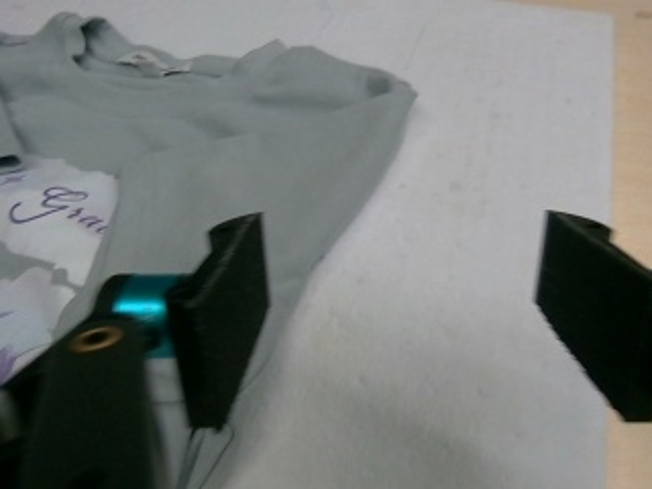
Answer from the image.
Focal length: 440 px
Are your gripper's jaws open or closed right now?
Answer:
open
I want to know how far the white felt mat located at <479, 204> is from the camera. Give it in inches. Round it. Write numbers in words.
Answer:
Eight inches
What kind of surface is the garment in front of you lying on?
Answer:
a white mat-like sheet
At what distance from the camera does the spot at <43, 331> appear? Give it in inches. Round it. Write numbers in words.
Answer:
Eight inches
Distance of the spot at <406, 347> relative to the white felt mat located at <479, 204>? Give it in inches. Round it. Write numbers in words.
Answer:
Three inches
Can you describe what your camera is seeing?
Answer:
A grey shirt with a white and purple printed design lies on a white surface, with the black jaws of a gripper in the foreground.
